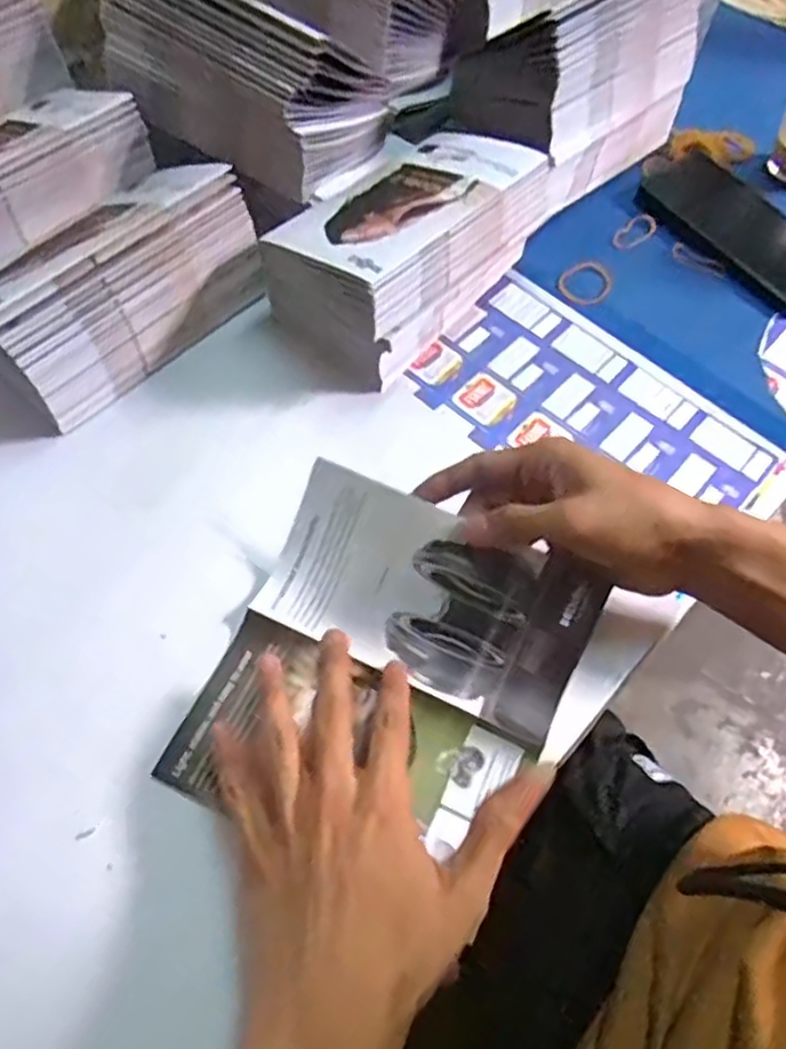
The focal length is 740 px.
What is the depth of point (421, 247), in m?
0.456
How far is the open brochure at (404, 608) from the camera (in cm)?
38.1
